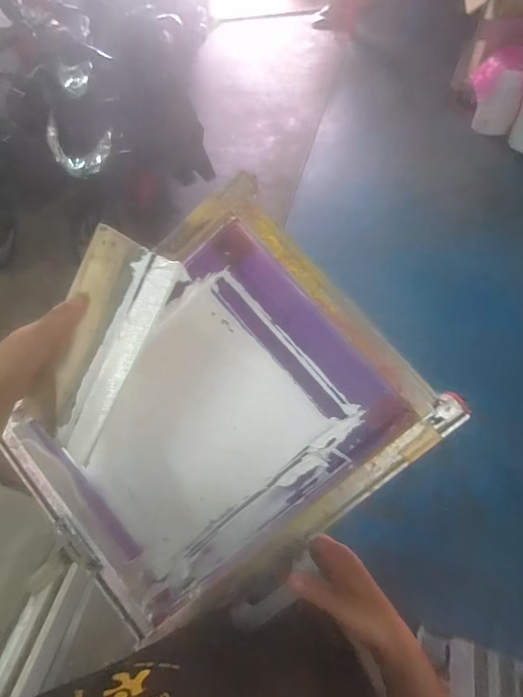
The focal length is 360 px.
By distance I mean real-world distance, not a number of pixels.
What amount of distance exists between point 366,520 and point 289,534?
1373 mm

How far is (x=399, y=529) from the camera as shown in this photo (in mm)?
1618

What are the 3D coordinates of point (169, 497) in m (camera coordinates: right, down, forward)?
(-0.124, 0.200, 0.475)

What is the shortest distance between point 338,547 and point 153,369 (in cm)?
30.6

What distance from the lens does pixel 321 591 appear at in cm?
37.0

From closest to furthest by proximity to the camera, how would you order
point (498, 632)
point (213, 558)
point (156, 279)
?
point (156, 279)
point (213, 558)
point (498, 632)

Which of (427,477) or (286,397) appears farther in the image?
(427,477)

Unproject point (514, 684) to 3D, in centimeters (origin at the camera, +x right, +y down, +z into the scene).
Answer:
(39.7, 53.0, 59.4)

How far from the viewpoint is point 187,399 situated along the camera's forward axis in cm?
46.9

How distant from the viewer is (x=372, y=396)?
0.438m

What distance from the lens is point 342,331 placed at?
0.431 m

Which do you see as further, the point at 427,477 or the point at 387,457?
the point at 427,477

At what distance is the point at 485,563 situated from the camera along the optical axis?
1.552 metres

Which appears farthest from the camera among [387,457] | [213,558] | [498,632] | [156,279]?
[498,632]

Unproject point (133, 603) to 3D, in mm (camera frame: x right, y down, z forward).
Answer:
(-162, 322, 448)

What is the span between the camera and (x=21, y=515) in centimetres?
76.0

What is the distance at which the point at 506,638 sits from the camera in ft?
4.647

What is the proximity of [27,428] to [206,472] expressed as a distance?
0.254 m

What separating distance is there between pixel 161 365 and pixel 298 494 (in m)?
0.240

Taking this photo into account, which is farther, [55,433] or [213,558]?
[213,558]

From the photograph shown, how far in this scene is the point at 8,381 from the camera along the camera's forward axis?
37.0cm

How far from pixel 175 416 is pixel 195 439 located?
4.1cm

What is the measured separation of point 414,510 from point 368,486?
5.523 ft
